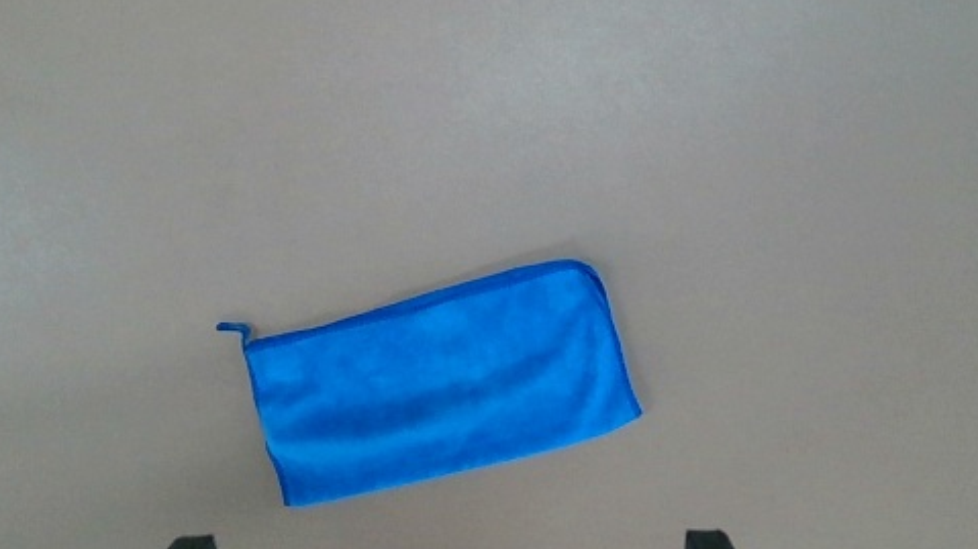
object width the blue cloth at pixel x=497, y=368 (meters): 0.141
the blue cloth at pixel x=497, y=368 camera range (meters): 0.608
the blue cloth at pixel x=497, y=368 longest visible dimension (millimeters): 281
